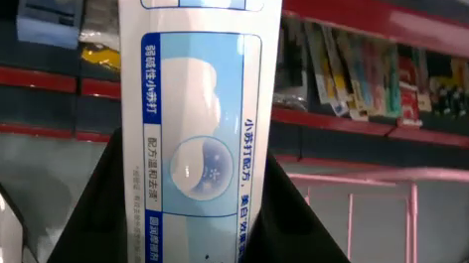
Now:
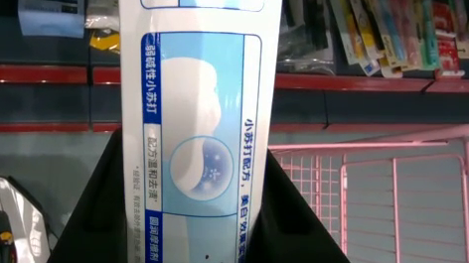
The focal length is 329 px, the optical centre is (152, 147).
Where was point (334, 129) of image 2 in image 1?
[305, 162]
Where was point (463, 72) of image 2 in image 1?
[421, 123]
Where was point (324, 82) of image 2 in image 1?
[297, 117]
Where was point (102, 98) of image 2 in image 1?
[89, 109]
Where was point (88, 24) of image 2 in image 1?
[83, 37]
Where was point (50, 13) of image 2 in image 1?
[47, 23]
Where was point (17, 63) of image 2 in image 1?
[9, 65]
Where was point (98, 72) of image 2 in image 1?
[87, 84]
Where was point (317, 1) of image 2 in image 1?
[296, 43]
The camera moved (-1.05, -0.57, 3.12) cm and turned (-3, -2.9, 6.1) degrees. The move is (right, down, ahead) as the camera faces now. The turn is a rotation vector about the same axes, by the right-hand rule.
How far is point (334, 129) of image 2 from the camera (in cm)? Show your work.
Match in image 1: (305, 162)
Lens distortion: small
With the camera's turn undone = (305, 162) rotated by (3, 2.9, -6.1) degrees = (326, 127)
Disparity in x = 326 - 334 = -8 px, too small to triangulate
Depth by eye ~ 123.9 cm
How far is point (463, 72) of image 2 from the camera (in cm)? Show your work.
Match in image 1: (421, 123)
Lens distortion: too large to triangulate
Depth by eye ~ 82.1 cm
